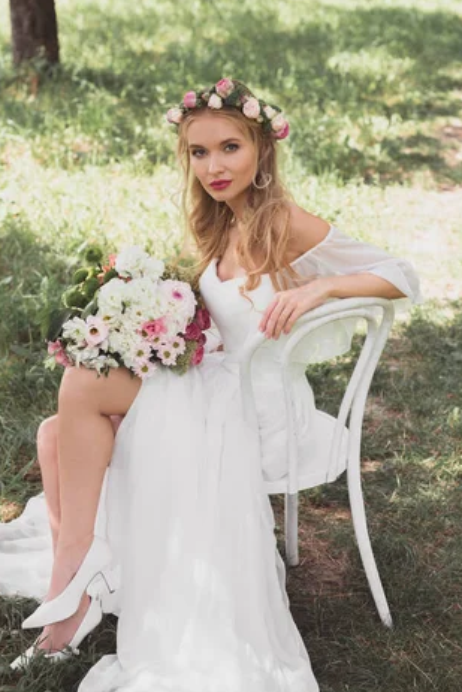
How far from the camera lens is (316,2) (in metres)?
13.1

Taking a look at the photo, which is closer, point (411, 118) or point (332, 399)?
point (332, 399)

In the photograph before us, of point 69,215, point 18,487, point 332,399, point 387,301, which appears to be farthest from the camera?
point 69,215

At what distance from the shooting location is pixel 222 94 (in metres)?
2.78

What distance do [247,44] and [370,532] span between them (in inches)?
291

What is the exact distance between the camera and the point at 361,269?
2859 mm

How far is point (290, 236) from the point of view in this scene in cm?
292

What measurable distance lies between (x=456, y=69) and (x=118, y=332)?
8.58m

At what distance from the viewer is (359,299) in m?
2.65

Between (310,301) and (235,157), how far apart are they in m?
0.50

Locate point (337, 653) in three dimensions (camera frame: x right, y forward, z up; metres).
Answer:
(0.31, 2.90, -0.90)

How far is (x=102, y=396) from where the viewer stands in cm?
269

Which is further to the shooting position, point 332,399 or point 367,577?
point 332,399

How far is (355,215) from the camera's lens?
626cm

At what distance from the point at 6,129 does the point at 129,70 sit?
2038 mm

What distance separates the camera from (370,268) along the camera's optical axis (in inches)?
112

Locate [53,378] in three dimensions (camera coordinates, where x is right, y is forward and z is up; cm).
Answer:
(-78, 440, -14)

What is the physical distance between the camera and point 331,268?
2925 millimetres

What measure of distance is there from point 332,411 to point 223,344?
138 centimetres

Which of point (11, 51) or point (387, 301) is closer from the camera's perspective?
point (387, 301)

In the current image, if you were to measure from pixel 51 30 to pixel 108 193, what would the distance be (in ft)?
8.21

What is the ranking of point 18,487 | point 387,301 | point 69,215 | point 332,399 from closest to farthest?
point 387,301 < point 18,487 < point 332,399 < point 69,215

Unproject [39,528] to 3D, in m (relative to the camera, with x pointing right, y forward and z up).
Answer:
(-0.66, 3.44, -0.63)
